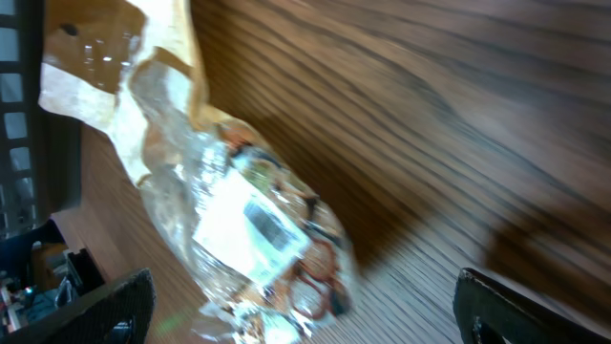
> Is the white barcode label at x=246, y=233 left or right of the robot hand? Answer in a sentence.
To bring the tool in line with the white barcode label at x=246, y=233, nudge it left.
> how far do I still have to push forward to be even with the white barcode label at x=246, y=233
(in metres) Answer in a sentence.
The gripper's remaining advance to be level with the white barcode label at x=246, y=233 is 0.033 m.
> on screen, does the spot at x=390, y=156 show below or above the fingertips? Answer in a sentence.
In the photo, the spot at x=390, y=156 is above the fingertips.
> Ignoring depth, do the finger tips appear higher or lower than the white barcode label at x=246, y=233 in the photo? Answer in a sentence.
The finger tips are lower in the photo.
